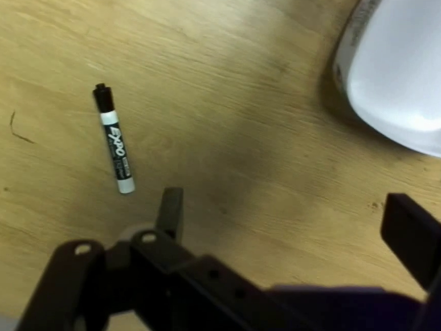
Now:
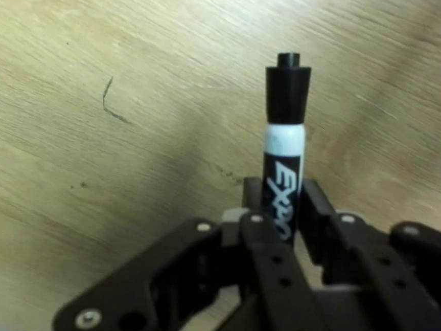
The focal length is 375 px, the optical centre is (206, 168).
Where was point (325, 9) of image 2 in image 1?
[160, 55]
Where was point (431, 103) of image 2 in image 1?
[252, 117]
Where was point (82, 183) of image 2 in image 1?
[4, 188]
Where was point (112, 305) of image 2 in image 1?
on the gripper
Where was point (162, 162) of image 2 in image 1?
[62, 170]
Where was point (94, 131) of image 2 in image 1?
[8, 150]
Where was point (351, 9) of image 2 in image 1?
[179, 54]
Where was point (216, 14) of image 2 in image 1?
[82, 62]
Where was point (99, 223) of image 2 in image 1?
[22, 217]
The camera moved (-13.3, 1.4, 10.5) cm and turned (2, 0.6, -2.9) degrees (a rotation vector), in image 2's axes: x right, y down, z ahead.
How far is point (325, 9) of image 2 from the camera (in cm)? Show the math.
Match in image 1: (160, 55)
Lens distortion: small
Corrected for the turn = (160, 55) rotated by (-2, -0.6, 2.9) degrees = (162, 67)
Shift in x = 162 − 325 = -163 px
Pixels from centre = 162 − 206 = -44 px
Depth = (focal length × move right − pixels from centre × move ahead) ÷ shift = (375 × (-13.3) − (-44) × 10.5) ÷ (-163) = (-4987.5 − (-462)) ÷ (-163) = -4525.5 ÷ (-163) = 27.8 cm
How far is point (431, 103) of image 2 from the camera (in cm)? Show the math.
Match in image 1: (252, 117)
Lens distortion: small
Corrected for the turn = (252, 117) rotated by (-2, -0.6, 2.9) degrees = (250, 133)
Shift in x = 250 − 431 = -181 px
Pixels from centre = 250 − 206 = 44 px
Depth = (focal length × move right − pixels from centre × move ahead) ÷ shift = (375 × (-13.3) − 44 × 10.5) ÷ (-181) = (-4987.5 − 462) ÷ (-181) = -5449.5 ÷ (-181) = 30.1 cm
